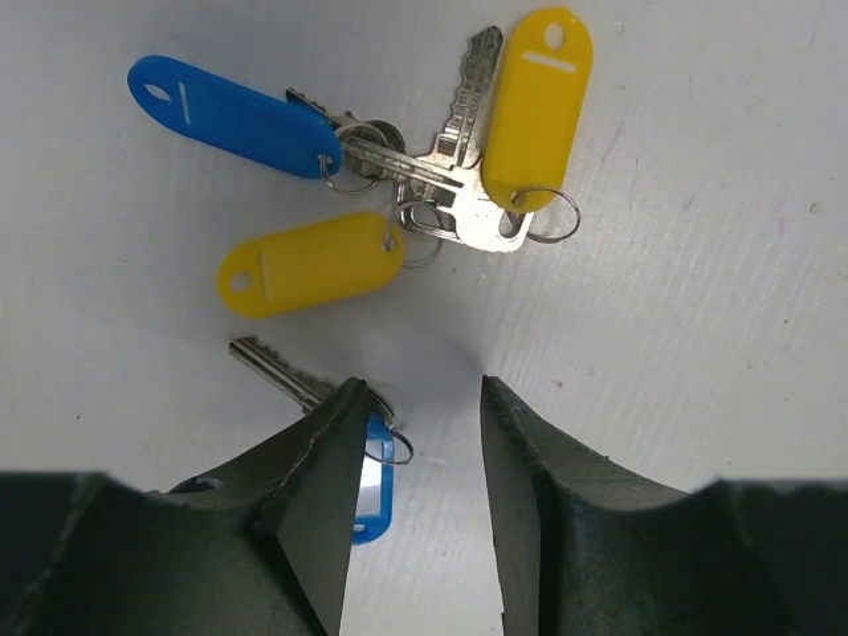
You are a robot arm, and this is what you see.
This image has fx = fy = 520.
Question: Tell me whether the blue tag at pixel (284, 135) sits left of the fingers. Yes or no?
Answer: Yes

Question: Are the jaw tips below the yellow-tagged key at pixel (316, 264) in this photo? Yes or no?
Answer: Yes

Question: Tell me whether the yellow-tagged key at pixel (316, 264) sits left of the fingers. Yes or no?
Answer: Yes

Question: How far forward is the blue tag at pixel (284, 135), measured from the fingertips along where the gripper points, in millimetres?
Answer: 27 millimetres

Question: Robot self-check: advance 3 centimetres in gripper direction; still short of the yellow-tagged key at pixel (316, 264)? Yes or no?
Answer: No

